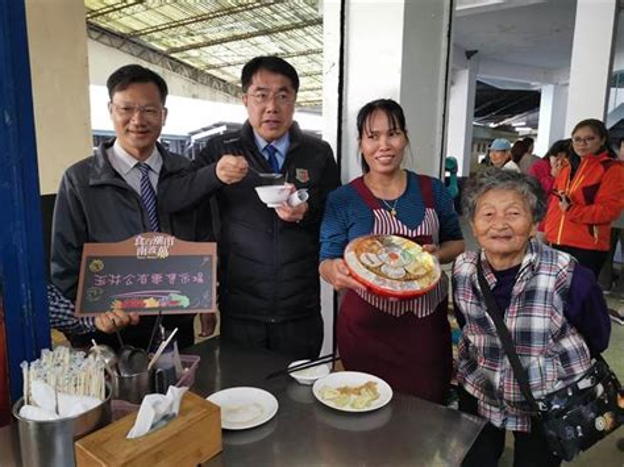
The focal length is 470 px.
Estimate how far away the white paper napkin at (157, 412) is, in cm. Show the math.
Opposite edges: (126, 437), (187, 387)
Physical size ≈ 14.7 cm
Size in pixels = sqrt((187 - 126)^2 + (437 - 387)^2) = 79 px
Distance from the camera = focal length * physical size / size in pixels = 470 * 14.7 / 79 = 87.5 cm
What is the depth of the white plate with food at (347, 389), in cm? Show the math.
Opposite edges: (312, 390), (393, 394)
Physical size ≈ 21.8 cm
Size in pixels = sqrt((393 - 312)^2 + (394 - 390)^2) = 81 px
Distance from the camera = focal length * physical size / size in pixels = 470 * 21.8 / 81 = 126.5 cm
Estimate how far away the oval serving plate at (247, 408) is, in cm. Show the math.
Opposite edges: (220, 416), (278, 402)
Physical size ≈ 15.2 cm
Size in pixels = sqrt((278 - 220)^2 + (416 - 402)^2) = 60 px
Distance from the camera = focal length * physical size / size in pixels = 470 * 15.2 / 60 = 119.1 cm
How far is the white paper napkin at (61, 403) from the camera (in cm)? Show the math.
Opposite edges: (30, 382), (100, 404)
Physical size ≈ 13.2 cm
Size in pixels = sqrt((100 - 30)^2 + (404 - 382)^2) = 73 px
Distance from the camera = focal length * physical size / size in pixels = 470 * 13.2 / 73 = 85.0 cm
